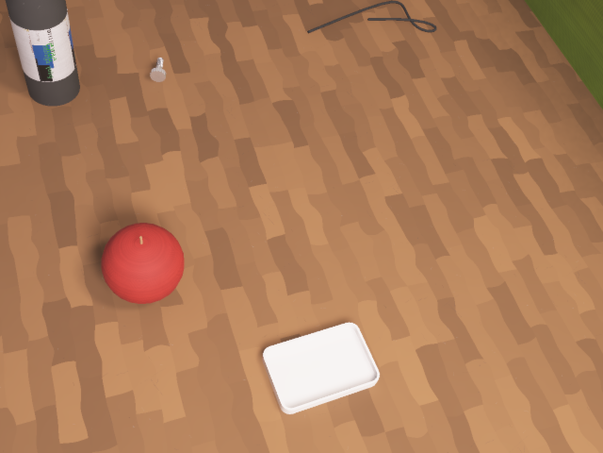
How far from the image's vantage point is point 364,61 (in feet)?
3.171

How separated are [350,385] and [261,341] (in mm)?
98

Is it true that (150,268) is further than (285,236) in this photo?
No

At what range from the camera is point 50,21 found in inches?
29.75

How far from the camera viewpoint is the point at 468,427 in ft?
2.290

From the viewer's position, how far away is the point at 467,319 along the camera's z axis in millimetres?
765

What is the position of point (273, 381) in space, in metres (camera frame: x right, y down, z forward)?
(-0.027, 0.148, 0.686)

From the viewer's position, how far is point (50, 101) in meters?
0.845

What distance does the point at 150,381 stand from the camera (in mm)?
681

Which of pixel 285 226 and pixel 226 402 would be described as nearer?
pixel 226 402

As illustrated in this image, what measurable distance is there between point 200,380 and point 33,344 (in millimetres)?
163

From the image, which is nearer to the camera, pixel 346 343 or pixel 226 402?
pixel 226 402

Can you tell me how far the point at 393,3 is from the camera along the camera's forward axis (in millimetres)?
1042

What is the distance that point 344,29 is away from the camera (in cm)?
99.7

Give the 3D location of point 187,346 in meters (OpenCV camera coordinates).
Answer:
(-0.111, 0.118, 0.706)

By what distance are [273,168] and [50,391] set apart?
1.139 feet

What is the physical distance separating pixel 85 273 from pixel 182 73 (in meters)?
0.306

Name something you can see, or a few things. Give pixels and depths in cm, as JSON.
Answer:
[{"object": "tray", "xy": [319, 367], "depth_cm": 70.9}]
